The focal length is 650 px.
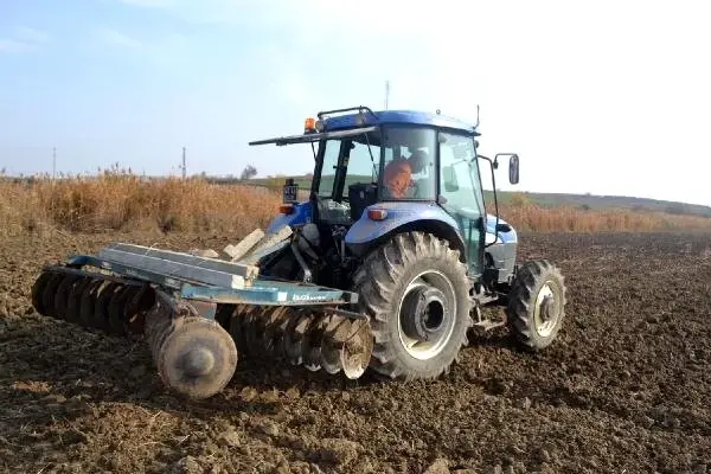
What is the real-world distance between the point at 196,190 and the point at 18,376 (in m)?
11.1

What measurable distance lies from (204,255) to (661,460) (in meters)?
3.46

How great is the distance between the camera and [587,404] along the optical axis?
4820mm

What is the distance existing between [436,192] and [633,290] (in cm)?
590

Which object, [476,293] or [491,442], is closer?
[491,442]

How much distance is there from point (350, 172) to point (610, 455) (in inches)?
124

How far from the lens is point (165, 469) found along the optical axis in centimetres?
321

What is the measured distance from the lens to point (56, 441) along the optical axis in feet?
11.4

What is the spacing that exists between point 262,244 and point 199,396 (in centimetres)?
169

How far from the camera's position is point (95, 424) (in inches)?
142

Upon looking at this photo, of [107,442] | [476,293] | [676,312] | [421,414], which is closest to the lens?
[107,442]

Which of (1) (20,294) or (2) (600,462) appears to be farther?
(1) (20,294)

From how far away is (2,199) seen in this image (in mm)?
11781

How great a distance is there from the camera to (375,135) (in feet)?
17.6

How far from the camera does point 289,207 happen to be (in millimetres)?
5930

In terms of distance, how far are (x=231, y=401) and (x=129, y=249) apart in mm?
1489

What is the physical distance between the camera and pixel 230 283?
12.7 ft

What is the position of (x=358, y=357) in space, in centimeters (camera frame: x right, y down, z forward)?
(2, 81, 439)

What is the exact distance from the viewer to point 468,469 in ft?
11.7

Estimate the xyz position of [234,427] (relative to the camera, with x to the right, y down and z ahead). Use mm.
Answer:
(-715, 1120, 3832)

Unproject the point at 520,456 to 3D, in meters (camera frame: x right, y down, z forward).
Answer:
(0.96, 1.28, 3.78)

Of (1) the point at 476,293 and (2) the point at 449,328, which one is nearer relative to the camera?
(2) the point at 449,328

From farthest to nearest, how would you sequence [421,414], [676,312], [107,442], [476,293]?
1. [676,312]
2. [476,293]
3. [421,414]
4. [107,442]
